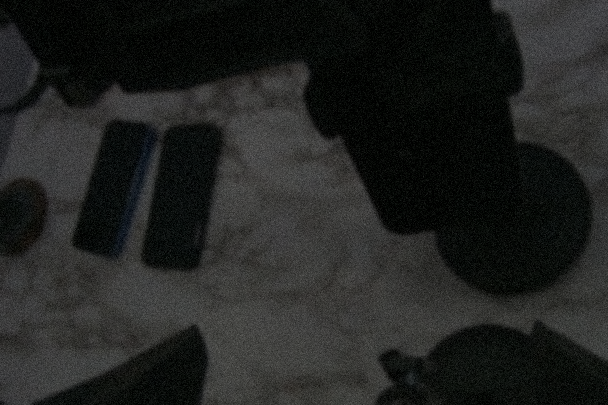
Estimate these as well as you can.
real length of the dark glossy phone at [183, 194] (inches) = 5.8
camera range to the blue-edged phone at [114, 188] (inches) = 23.3
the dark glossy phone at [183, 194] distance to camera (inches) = 21.9
